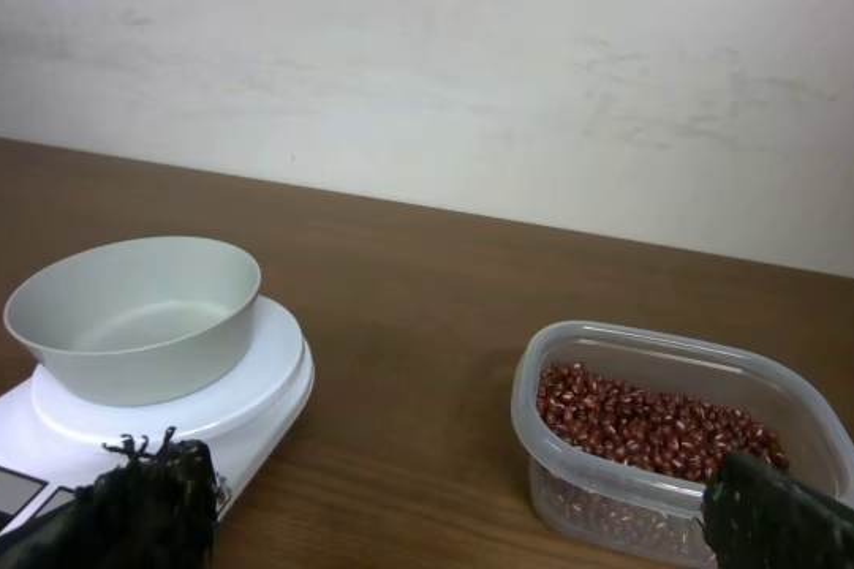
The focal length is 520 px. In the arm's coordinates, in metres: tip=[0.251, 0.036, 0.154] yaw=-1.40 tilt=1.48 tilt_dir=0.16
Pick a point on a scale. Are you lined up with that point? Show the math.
Scale: at (38, 433)
Spot straight below the gripper: below the picture
Error right in the picture ≈ -0.213 m
Error up in the picture ≈ 0.124 m
Picture right, in the arm's axes = (cos(yaw), sin(yaw)) = (cos(-1.40), sin(-1.40)) = (0.170, -0.985)
Picture up, in the arm's axes = (-sin(yaw), cos(yaw)) = (0.985, 0.170)
Move = error right × picture right + error up × picture up = -0.213 × (0.170, -0.985) + 0.124 × (0.985, 0.170) = (0.086, 0.231) m
Target = tip + move = (0.251, 0.036) + (0.086, 0.231) = (0.337, 0.267) m
Length of the move = √(0.086² + 0.231²) = 0.246 m
Lined up (within 0.02 m)? 0.246 ≥ 0.02, so no
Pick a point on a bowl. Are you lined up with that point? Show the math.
Bowl: at (130, 316)
Spot straight below the gripper: below the picture
Error right in the picture ≈ -0.206 m
Error up in the picture ≈ 0.203 m
Picture right, in the arm's axes = (cos(yaw), sin(yaw)) = (cos(-1.40), sin(-1.40)) = (0.170, -0.985)
Picture up, in the arm's axes = (-sin(yaw), cos(yaw)) = (0.985, 0.170)
Move = error right × picture right + error up × picture up = -0.206 × (0.170, -0.985) + 0.203 × (0.985, 0.170) = (0.165, 0.237) m
Target = tip + move = (0.251, 0.036) + (0.165, 0.237) = (0.416, 0.273) m
Length of the move = √(0.165² + 0.237²) = 0.289 m
Lined up (within 0.02 m)? 0.289 ≥ 0.02, so no
